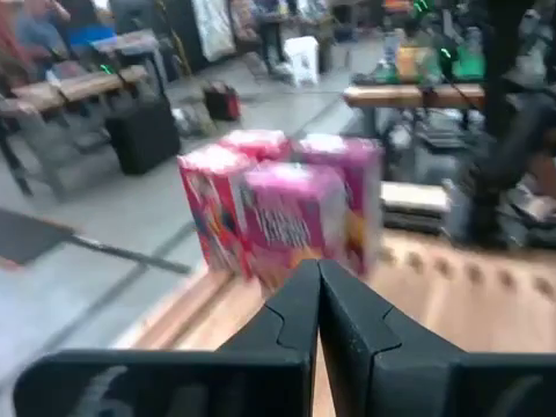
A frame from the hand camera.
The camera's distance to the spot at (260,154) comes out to 0.35 m.
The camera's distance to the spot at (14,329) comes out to 1.83 m.
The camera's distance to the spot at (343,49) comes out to 5.22 m.
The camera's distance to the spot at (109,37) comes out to 3.83 m.
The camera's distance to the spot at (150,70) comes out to 4.03 m.
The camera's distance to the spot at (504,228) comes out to 0.62 m.
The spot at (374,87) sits 1.71 m from the camera.
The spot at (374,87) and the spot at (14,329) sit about 2.08 m from each other.
